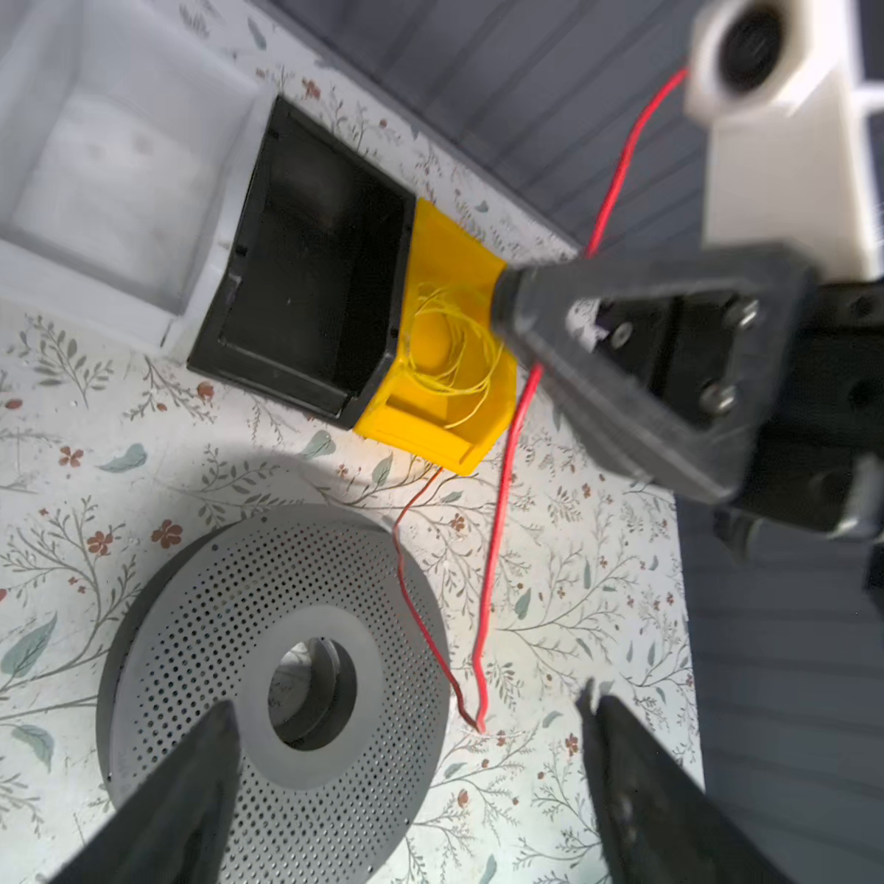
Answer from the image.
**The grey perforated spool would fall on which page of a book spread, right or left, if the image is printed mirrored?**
Right.

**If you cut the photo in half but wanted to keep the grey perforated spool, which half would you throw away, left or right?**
Right.

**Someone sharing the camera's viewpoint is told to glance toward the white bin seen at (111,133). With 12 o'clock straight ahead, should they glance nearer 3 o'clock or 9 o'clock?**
9 o'clock.

